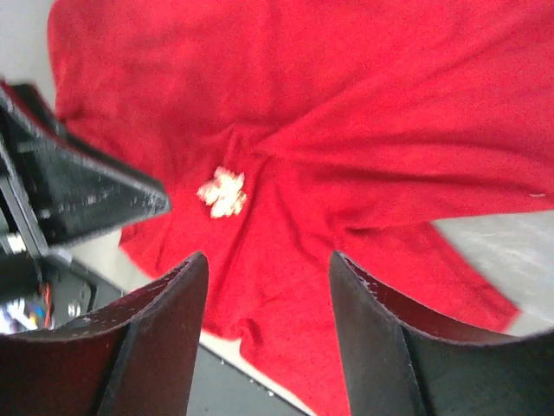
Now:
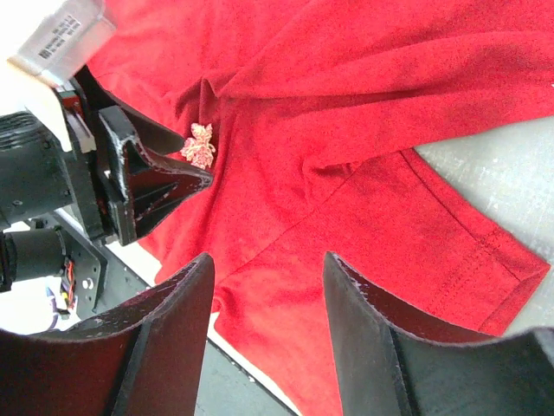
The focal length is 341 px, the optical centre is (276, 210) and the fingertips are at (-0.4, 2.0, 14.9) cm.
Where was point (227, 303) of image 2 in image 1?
[251, 332]
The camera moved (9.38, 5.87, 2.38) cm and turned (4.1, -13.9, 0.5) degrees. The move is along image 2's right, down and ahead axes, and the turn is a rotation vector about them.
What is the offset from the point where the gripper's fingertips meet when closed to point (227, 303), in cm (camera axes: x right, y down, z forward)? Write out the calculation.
Match in image 1: (251, 332)
Lens distortion: small
With the camera's turn undone = (251, 332) rotated by (-4.1, 13.9, -0.5) degrees = (336, 362)
Parallax in x = 336 - 227 = 109 px
Pixels from centre = 336 - 276 = 60 px
Depth = (focal length * move right - pixels from centre * move ahead) / parallax = (341 * 9.38 - 60 * 2.38) / 109 = (3198.58 - 142.8) / 109 = 3055.78 / 109 = 28.0 cm
Right of the camera = (x - centre x) * depth / focal length = (227 - 276) * 28.0 / 341 = -4.0 cm
Down from the camera = (y - centre y) * depth / focal length = (303 - 210) * 28.0 / 341 = 7.6 cm
From the fingertips = (right, down, depth) - fingertips = (-4.0, 7.6, 28.0) - (-0.4, 2.0, 14.9) = (-3.6, 5.6, 13.1) cm
Between the fingers? no
